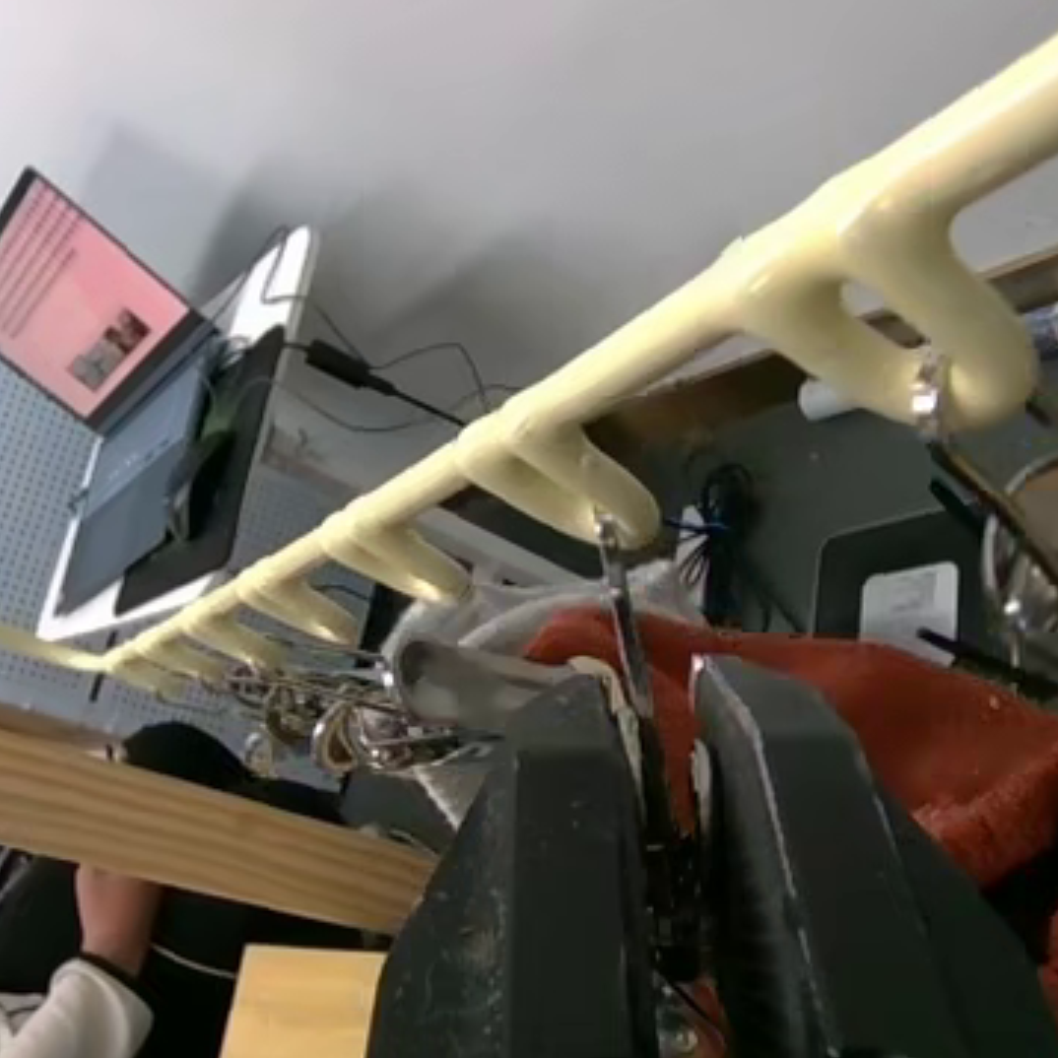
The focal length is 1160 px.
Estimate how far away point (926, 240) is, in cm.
8.4
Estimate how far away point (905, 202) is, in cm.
8.2
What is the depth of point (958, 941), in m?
0.07
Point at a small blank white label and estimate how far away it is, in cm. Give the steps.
Position in the image: (902, 601)
Edge pixels: (861, 613), (956, 613)
Size in the image = 956 - 861 = 95 px
Real size ≈ 9.2 cm
Depth = focal length · real size / size in the image = 1160 · 9.2 / 95 = 112.3 cm
